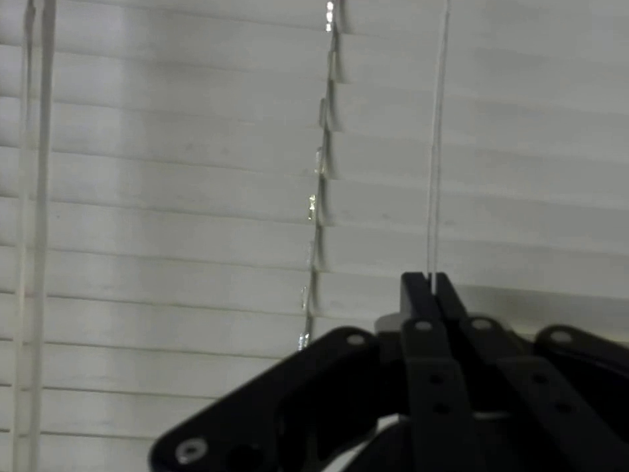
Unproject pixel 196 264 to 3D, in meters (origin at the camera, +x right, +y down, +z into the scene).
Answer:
(-0.048, 0.012, 0.199)

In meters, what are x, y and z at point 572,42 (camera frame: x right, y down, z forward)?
(0.106, -0.079, 0.195)

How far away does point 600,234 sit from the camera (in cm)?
20.0

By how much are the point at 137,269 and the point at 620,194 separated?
0.20 m

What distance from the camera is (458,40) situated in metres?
0.20

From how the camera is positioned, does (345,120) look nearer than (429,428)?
No

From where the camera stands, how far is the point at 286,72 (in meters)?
0.19

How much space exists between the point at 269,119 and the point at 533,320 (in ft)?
0.45

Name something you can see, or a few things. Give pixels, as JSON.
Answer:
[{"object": "clear wand", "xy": [24, 231]}, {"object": "thin white pull cord", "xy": [436, 131]}]

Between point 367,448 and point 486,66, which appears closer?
point 367,448

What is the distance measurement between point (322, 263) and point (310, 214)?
0.068ft

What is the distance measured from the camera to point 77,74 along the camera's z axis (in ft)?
0.63

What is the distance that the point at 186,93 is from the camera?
0.638 feet

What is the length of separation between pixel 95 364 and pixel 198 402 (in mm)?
44

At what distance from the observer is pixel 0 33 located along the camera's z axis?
0.19 metres

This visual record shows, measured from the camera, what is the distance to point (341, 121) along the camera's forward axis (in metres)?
0.20

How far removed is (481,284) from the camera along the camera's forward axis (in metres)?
0.20
